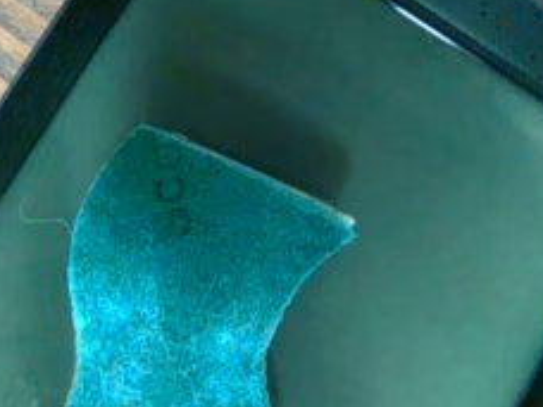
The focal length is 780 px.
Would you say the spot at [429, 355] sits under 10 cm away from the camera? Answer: no
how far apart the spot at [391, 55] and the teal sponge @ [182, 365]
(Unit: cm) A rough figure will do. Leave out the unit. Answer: 12
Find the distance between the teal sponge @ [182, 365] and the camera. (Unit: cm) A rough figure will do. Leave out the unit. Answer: 20
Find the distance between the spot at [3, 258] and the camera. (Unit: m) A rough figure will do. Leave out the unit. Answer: 0.22
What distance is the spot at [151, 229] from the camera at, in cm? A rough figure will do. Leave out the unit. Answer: 20
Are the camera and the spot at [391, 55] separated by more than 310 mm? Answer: no
